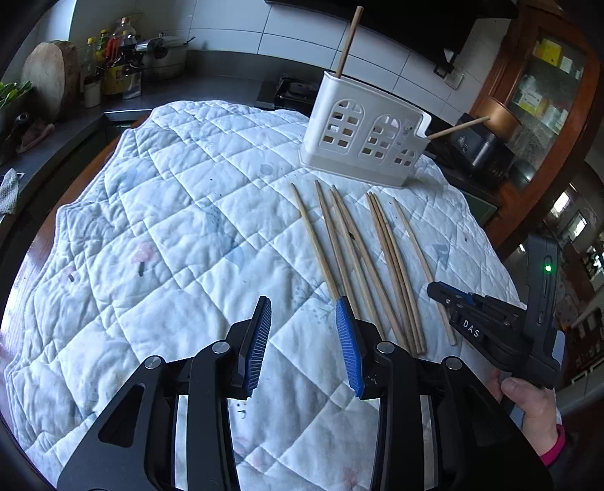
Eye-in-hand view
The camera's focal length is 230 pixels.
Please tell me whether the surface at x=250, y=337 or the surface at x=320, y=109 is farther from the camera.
The surface at x=320, y=109
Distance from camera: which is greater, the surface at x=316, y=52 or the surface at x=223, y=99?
The surface at x=316, y=52
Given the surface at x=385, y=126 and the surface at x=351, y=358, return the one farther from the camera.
The surface at x=385, y=126
